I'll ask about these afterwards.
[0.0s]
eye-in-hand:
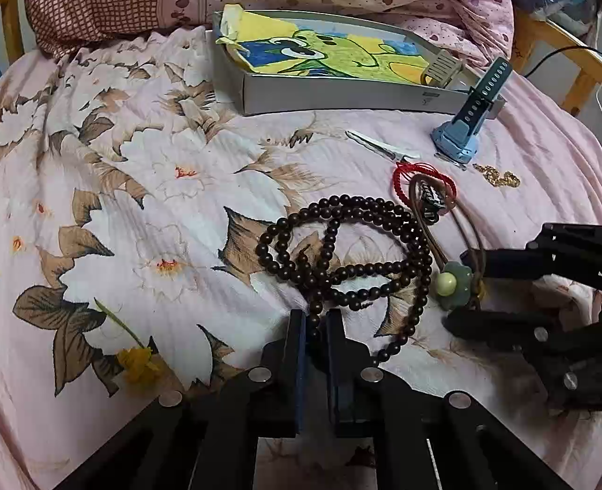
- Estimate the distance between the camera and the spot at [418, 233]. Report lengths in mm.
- 151 millimetres
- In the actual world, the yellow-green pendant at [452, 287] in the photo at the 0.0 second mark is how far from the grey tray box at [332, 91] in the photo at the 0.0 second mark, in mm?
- 173 millimetres
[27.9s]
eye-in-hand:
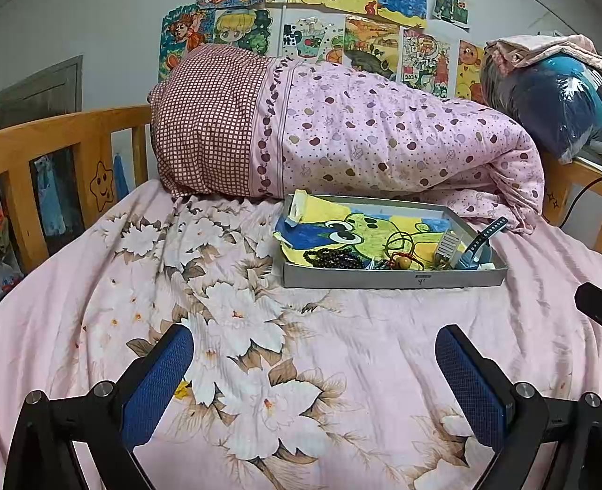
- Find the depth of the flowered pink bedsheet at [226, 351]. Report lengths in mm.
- 255 millimetres
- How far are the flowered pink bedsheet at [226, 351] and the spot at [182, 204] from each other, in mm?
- 405 millimetres
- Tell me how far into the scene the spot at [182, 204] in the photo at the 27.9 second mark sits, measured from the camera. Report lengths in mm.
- 567 millimetres
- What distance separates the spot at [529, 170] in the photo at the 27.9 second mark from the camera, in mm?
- 486 millimetres
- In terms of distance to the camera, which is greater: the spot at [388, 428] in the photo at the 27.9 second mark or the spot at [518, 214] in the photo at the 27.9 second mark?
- the spot at [518, 214] in the photo at the 27.9 second mark
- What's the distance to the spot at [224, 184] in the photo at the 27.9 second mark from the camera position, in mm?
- 578 millimetres
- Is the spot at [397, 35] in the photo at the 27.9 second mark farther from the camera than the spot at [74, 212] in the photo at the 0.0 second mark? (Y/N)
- Y
